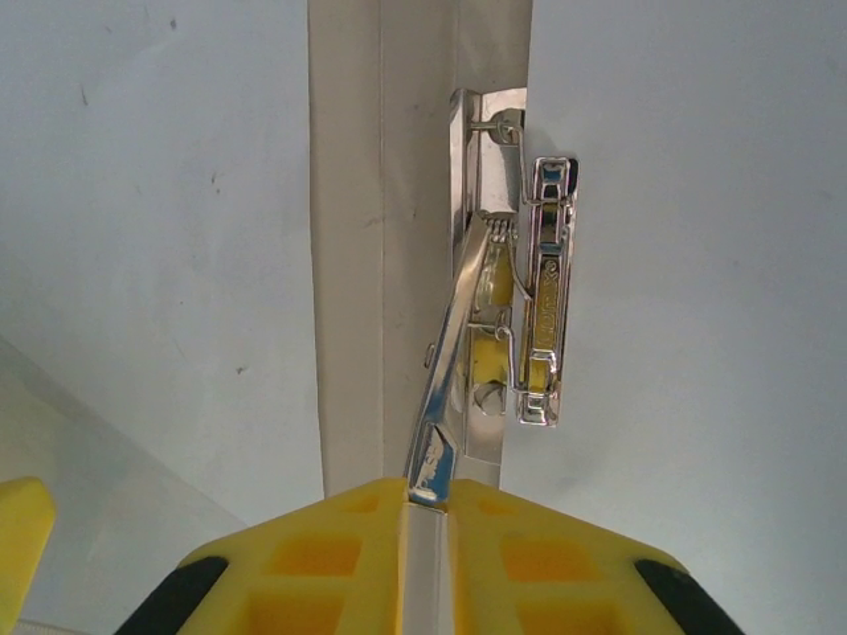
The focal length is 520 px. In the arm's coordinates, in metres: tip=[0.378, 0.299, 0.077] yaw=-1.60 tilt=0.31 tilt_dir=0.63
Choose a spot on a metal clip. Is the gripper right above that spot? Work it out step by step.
Metal clip: pixel (524, 291)
Where the gripper would land: (429, 500)
Error right in the image ≈ 0.015 m
Error up in the image ≈ 0.029 m
Image right, in the arm's axes = (cos(yaw), sin(yaw)) = (cos(-1.60), sin(-1.60)) = (-0.029, -1.000)
Image up, in the arm's axes = (-sin(yaw), cos(yaw)) = (1.000, -0.029)
Move = error right × image right + error up × image up = 0.015 × (-0.029, -1.000) + 0.029 × (1.000, -0.029) = (0.029, -0.016) m
New position = tip + move = (0.378, 0.299) + (0.029, -0.016) = (0.407, 0.283) m
Distance to move = √(0.029² + (-0.016)²) = 0.033 m
Lined up (within 0.02 m)? 0.033 ≥ 0.02, so no
